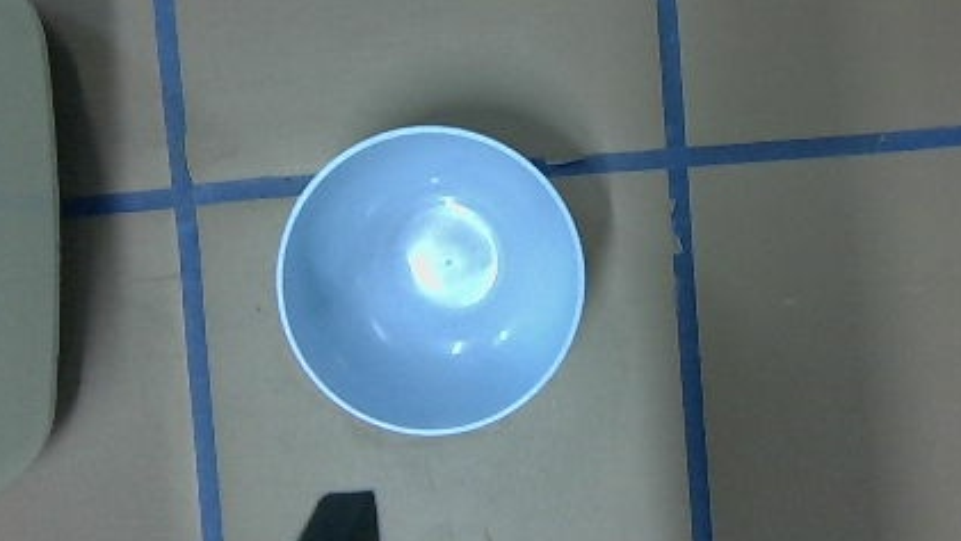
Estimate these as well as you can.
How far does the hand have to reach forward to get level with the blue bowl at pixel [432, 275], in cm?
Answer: ~35.4 cm
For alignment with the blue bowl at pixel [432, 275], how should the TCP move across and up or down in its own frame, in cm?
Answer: Left by 10.4 cm and down by 5.4 cm
